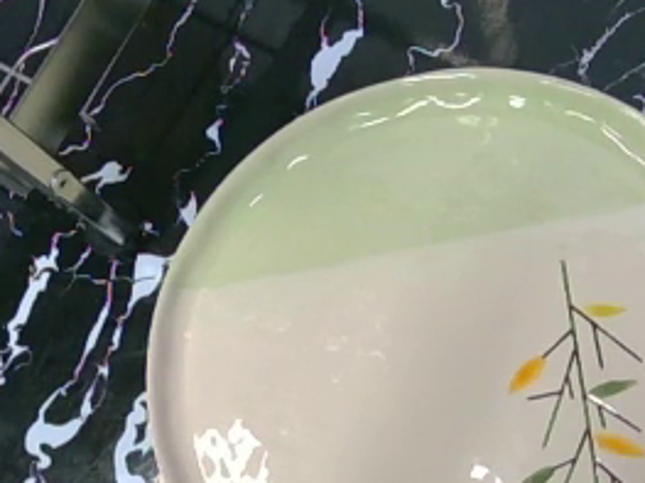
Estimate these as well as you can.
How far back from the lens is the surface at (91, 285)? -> ~15.1 inches
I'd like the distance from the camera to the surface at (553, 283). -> ~13.0 inches
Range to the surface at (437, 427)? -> ~12.7 inches
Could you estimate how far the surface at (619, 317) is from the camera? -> ~12.6 inches
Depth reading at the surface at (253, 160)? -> ~14.4 inches
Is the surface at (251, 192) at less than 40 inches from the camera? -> yes
